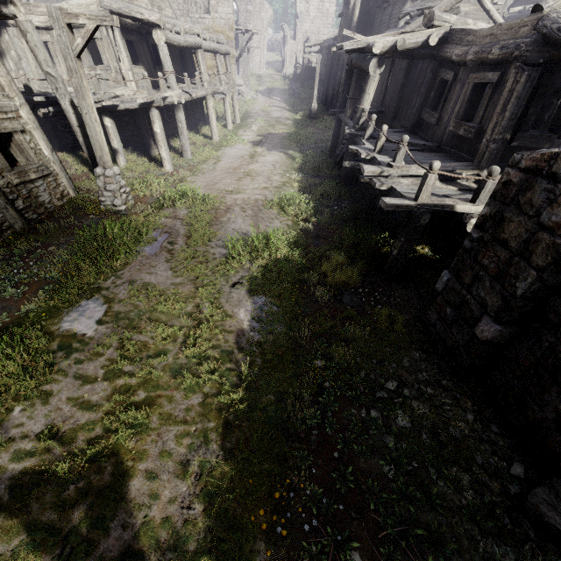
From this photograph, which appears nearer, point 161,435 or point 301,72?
point 161,435

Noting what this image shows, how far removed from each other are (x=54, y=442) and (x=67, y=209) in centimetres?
775

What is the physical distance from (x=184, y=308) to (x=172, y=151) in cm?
1380

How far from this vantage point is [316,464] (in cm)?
355

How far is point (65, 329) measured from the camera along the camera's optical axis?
4855mm

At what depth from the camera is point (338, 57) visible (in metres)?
27.2

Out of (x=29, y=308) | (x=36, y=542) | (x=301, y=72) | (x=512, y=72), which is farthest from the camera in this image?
(x=301, y=72)

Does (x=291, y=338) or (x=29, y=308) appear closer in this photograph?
(x=291, y=338)

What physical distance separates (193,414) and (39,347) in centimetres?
291

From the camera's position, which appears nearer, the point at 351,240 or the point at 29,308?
the point at 29,308

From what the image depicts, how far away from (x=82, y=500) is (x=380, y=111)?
17.0 meters

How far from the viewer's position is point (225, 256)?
6914 millimetres

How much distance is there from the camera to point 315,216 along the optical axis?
952cm

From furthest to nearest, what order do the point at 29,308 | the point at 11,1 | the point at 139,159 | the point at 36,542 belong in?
the point at 139,159
the point at 11,1
the point at 29,308
the point at 36,542

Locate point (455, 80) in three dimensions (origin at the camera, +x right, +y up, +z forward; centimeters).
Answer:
(543, 622, 871)

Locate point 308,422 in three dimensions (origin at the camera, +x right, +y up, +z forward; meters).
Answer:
(0.39, -1.95, 3.86)

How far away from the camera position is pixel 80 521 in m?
2.89

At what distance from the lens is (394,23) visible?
63.9 ft

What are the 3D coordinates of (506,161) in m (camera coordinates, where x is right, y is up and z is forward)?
(5.91, 3.11, 7.34)

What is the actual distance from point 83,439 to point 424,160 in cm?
963

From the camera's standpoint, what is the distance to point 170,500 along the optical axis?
3045 mm

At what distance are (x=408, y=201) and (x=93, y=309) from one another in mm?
6519

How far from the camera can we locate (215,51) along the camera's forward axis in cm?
1817
